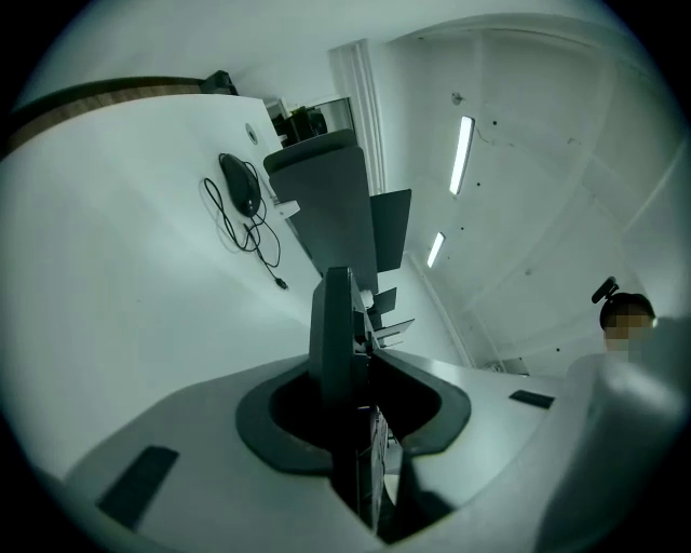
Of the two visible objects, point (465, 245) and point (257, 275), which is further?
point (465, 245)

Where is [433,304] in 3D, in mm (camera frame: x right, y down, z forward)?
(2518, 956, 4446)

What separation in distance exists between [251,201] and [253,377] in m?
0.260

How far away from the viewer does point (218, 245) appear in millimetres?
164

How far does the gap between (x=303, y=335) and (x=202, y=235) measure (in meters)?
0.269

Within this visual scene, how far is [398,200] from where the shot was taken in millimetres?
634

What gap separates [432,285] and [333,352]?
551.5 centimetres

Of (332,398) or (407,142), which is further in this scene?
(407,142)

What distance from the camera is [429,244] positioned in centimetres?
474.1

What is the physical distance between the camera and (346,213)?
0.484m

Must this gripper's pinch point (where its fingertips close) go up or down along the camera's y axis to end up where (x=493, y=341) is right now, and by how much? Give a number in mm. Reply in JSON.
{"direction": "down", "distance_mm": 1671}

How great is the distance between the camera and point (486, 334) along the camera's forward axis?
10.691ft

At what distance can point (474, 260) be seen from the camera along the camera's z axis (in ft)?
10.336

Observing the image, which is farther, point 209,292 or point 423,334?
point 423,334

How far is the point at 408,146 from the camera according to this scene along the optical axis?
108.63 inches

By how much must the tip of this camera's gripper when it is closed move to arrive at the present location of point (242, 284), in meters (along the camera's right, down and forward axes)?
(-0.145, -0.037, 0.081)

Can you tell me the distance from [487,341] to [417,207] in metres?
4.019

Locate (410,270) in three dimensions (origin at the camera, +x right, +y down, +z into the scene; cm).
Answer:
(210.8, -3.7, 527.4)

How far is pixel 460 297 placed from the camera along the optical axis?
13.186 ft

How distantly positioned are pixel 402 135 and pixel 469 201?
73.69 inches

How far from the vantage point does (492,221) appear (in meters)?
2.356

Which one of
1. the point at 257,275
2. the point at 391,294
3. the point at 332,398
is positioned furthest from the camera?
the point at 391,294

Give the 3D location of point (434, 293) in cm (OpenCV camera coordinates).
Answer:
(263.3, 65.8, 460.9)

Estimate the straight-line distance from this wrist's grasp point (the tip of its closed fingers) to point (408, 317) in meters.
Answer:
4.705

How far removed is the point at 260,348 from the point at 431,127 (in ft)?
13.544

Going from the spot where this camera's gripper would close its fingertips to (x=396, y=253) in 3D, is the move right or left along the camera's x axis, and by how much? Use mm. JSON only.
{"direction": "right", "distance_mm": 284}

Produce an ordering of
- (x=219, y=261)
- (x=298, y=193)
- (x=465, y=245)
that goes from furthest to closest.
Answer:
(x=465, y=245), (x=298, y=193), (x=219, y=261)
